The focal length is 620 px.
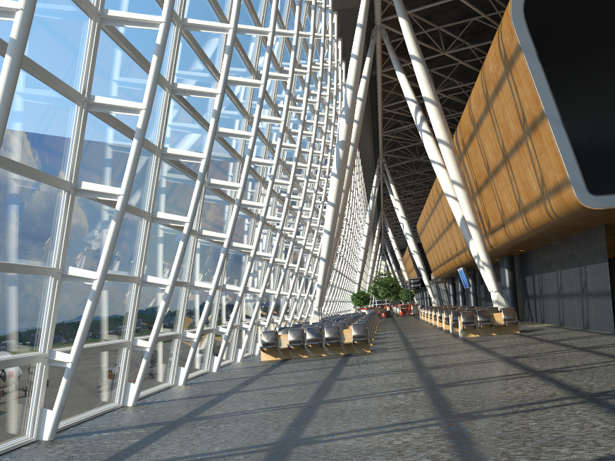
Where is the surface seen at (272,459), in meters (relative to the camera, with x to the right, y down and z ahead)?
(-0.33, 2.17, 5.72)

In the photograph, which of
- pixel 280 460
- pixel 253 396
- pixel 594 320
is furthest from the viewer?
pixel 594 320

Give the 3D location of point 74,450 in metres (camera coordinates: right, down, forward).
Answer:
(-2.71, 2.55, 6.97)

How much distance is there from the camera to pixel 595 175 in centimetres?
1977

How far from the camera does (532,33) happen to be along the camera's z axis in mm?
17293

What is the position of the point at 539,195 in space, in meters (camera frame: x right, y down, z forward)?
(6.12, -0.90, 16.62)

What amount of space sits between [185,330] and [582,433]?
9697mm

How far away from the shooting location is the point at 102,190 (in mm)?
8136

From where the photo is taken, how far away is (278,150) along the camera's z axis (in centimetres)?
1623

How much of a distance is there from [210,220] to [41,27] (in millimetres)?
7578

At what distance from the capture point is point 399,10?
24.5 meters

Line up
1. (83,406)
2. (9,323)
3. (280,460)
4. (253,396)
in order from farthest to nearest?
(253,396) > (83,406) > (9,323) > (280,460)

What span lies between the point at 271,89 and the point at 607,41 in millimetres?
9798

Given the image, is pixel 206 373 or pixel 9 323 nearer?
pixel 9 323

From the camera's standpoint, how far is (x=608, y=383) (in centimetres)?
849

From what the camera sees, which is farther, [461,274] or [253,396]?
[461,274]

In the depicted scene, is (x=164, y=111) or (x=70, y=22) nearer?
(x=70, y=22)

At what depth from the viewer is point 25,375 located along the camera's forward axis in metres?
7.63

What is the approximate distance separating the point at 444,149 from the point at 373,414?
60.4ft

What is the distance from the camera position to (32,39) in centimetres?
713

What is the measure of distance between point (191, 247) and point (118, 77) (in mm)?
4900

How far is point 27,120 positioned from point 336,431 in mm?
4930

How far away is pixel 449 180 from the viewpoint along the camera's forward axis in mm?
27700
